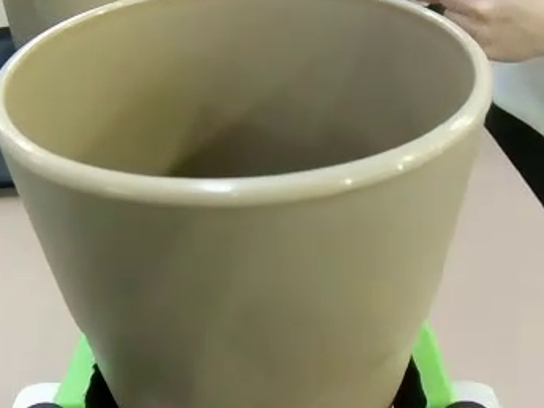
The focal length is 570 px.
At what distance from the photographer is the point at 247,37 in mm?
120

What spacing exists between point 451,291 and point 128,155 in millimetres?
229

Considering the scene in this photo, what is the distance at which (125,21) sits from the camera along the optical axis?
0.359 feet

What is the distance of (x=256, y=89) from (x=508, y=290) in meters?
0.233

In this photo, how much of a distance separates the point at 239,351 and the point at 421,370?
5.5 centimetres

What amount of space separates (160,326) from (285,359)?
18 mm

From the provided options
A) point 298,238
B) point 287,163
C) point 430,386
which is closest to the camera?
point 298,238

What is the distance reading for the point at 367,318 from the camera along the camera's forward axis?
0.079 meters

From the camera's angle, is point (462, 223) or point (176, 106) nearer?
point (176, 106)

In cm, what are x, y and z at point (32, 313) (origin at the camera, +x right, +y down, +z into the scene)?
(-13.0, 6.1, 28.9)

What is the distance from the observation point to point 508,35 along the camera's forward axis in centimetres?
43.2

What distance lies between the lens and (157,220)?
62 mm

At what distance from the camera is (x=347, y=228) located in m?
0.065

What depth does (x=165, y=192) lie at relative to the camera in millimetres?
60

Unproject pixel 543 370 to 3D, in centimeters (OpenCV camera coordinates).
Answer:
(13.5, 8.4, 25.5)

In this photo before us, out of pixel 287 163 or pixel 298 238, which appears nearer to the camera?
pixel 298 238

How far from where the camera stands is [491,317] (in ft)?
0.936

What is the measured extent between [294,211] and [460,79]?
0.045 metres

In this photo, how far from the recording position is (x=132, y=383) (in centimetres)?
9.2

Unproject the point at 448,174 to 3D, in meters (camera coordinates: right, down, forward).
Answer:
(0.023, -0.004, 0.071)

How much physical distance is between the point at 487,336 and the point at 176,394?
0.751 feet

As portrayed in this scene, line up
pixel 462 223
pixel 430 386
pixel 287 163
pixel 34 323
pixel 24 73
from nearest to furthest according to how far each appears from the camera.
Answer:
pixel 24 73 → pixel 430 386 → pixel 287 163 → pixel 34 323 → pixel 462 223
